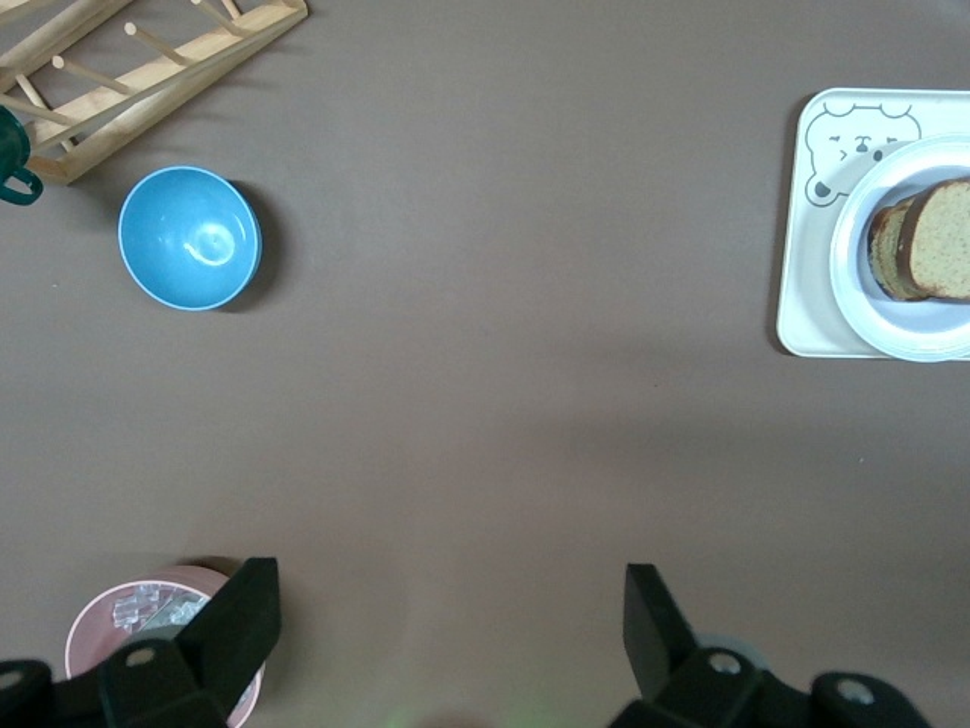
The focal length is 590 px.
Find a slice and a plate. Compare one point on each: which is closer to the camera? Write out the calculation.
Slice: at (934, 234), depth ≈ 53.2 cm
Plate: at (907, 329), depth ≈ 62.0 cm
Compare the depths: 53.2 < 62.0
Closer to the camera: slice
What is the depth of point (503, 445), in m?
0.643
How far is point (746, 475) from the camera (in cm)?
64.9
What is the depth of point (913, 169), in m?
0.593
